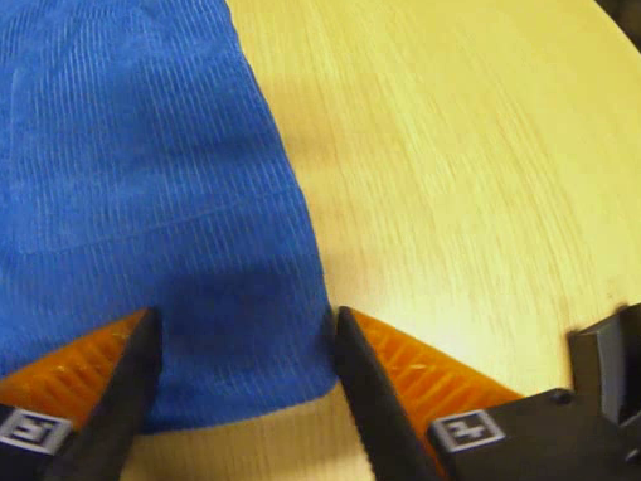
measured depth of the jacket at (58,176): 14.6 cm
nearer of pixel (57,388) and pixel (416,72): Pixel (57,388)
depth reading for pixel (537,140): 20.1 cm
pixel (275,387) distance from viewpoint: 14.2 cm
camera depth of pixel (237,407): 13.8 cm
lens-to-pixel (418,328) distance: 16.1 cm
measured depth of pixel (87,271): 13.8 cm
